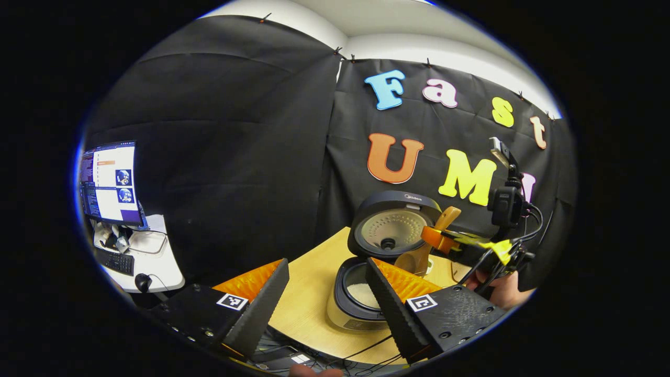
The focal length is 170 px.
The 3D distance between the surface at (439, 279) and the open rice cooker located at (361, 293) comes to 40.8 cm.
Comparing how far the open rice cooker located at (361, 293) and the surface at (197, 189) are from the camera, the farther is the surface at (197, 189).
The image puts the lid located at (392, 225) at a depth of 37.5 cm.
